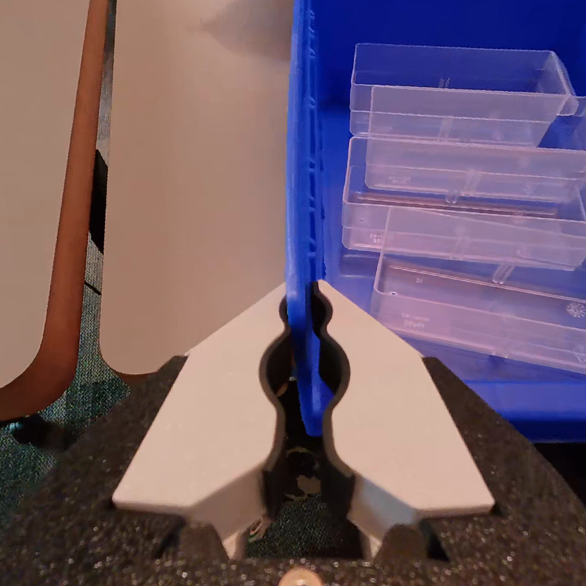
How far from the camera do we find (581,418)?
0.130 metres

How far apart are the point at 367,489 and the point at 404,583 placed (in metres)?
0.018

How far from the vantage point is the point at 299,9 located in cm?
20.6

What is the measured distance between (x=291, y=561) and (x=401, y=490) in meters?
0.023

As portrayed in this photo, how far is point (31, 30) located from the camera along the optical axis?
375mm

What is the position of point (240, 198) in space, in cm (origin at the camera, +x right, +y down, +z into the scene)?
(-3.5, -6.4, 27.7)

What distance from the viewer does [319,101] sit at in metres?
0.326

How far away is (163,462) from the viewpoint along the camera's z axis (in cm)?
7.0

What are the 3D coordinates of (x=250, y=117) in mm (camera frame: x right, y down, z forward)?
(-33, -139, 330)

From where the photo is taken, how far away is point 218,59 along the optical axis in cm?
38.3

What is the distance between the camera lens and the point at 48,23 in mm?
381

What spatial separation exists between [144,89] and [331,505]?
381mm

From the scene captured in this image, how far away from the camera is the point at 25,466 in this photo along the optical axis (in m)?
0.884

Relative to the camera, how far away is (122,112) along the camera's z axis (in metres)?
0.340

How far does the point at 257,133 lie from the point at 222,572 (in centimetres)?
31.3

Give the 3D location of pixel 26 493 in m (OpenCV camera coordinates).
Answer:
(-0.589, 0.447, 0.851)
